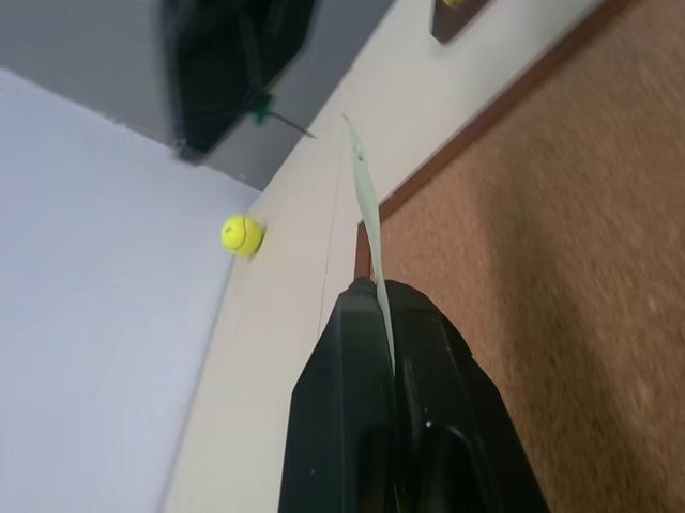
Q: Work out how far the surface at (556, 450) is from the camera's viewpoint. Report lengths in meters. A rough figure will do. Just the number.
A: 0.13
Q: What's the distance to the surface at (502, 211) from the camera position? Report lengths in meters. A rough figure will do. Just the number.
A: 0.19
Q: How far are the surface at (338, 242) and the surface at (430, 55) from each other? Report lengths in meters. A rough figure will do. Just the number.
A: 0.18
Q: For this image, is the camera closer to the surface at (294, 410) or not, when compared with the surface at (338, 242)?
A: Yes
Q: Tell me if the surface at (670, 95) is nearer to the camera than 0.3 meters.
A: Yes
